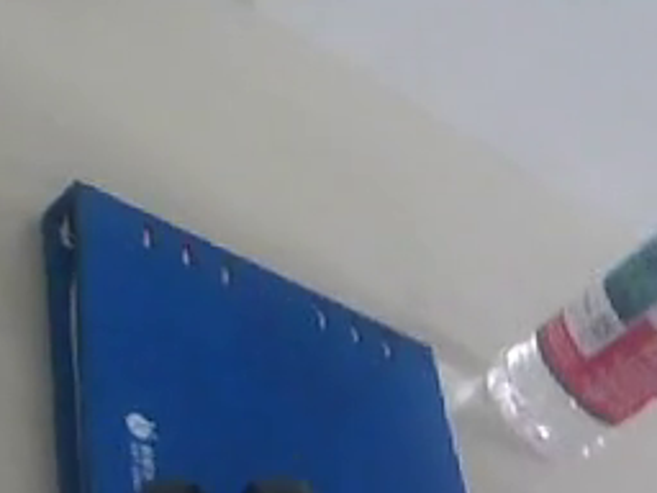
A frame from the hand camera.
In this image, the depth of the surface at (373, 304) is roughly 612 millimeters.
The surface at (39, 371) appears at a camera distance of 408 millimeters.
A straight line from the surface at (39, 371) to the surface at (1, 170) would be 98 millimeters long.
